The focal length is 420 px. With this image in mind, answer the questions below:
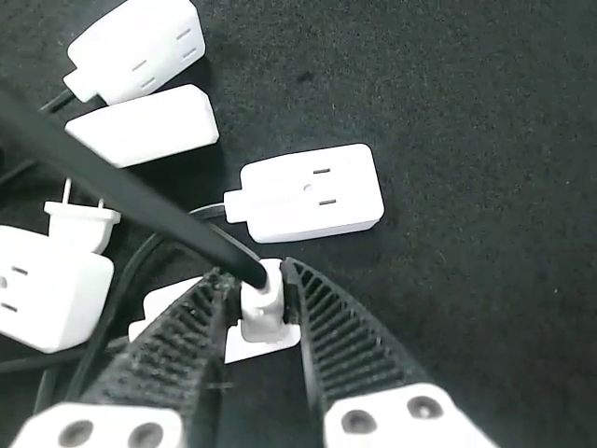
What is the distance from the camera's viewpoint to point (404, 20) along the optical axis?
0.641ft

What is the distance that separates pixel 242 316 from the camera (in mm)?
120

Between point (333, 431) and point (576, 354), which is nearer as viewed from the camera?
point (333, 431)

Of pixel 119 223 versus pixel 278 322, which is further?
pixel 119 223

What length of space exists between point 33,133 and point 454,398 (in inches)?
5.86

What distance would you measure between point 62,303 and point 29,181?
0.218 feet

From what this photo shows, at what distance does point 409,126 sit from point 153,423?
0.149 metres

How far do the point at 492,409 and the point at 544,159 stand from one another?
0.102 metres

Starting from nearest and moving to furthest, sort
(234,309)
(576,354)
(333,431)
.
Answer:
1. (333,431)
2. (234,309)
3. (576,354)

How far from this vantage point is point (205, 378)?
8.8 centimetres

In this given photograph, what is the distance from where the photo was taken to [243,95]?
181 millimetres

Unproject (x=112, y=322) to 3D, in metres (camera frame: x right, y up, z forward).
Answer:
(-0.062, -0.036, 0.147)

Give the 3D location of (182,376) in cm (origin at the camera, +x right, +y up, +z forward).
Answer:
(-2.2, -3.2, 8.6)

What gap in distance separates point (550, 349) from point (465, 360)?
0.106 ft

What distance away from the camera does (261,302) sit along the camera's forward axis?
117mm

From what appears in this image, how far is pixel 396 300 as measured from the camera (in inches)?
6.24

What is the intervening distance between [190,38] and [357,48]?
0.073 meters

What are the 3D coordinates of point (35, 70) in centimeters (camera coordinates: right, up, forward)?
(-11.0, 6.3, 18.2)

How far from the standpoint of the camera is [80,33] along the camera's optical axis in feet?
0.616

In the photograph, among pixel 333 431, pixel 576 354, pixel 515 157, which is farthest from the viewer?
pixel 515 157

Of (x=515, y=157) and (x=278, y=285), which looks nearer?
(x=278, y=285)

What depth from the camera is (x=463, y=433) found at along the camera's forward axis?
2.90 inches

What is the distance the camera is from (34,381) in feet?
0.479
